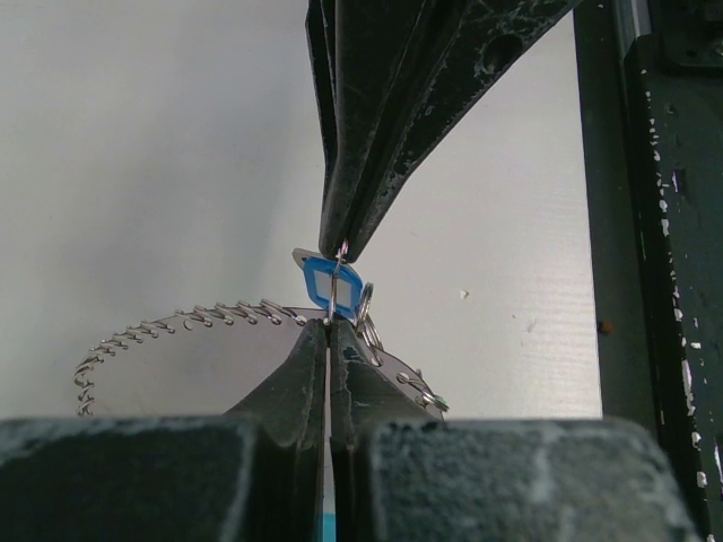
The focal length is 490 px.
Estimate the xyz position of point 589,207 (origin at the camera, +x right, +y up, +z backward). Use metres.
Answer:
(0.140, 0.039, -0.308)

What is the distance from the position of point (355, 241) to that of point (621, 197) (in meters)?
0.234

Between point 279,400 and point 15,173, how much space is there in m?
0.329

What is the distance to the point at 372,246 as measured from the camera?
0.942 ft

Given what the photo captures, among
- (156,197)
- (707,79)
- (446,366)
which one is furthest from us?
(707,79)

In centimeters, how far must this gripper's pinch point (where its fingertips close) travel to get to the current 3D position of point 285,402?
6.5

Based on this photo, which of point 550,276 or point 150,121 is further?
point 150,121

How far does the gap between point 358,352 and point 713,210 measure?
0.272 meters

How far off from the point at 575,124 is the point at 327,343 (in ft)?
0.877

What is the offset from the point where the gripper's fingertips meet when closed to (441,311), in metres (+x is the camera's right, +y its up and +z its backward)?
(0.053, -0.004, -0.122)

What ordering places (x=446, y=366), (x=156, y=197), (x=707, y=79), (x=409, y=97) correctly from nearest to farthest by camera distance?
(x=409, y=97) → (x=446, y=366) → (x=156, y=197) → (x=707, y=79)

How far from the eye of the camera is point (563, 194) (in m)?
0.299

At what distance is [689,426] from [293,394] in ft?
0.783

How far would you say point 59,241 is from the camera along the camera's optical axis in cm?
29.3

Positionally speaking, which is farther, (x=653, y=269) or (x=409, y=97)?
(x=653, y=269)

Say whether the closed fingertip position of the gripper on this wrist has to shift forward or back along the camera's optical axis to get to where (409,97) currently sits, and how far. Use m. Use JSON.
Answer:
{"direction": "back", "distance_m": 0.034}

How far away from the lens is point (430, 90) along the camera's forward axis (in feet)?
0.371

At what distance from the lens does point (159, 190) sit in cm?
30.6

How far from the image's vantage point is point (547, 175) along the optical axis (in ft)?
0.998

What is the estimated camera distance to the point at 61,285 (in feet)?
0.923

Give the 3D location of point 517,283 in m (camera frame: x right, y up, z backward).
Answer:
(0.087, -0.007, -0.276)

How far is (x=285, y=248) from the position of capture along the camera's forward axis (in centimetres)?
28.7

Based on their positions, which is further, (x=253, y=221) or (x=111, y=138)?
(x=111, y=138)

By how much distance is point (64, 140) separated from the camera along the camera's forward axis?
12.75 inches

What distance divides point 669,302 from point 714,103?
0.467 ft

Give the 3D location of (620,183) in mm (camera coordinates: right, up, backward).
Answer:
(163, 55, -316)

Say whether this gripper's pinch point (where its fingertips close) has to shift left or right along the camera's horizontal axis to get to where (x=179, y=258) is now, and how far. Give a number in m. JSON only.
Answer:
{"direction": "left", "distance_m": 0.099}
